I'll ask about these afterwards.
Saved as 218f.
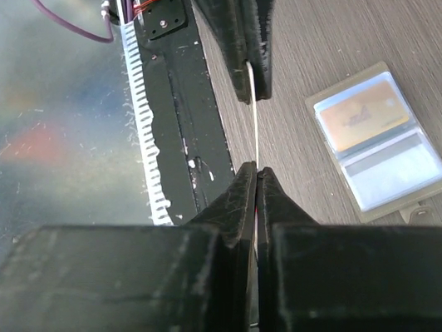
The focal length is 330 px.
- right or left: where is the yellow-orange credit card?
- Right
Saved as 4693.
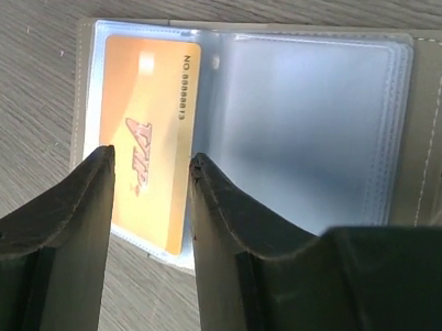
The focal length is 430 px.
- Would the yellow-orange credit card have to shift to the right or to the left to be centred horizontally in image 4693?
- Right
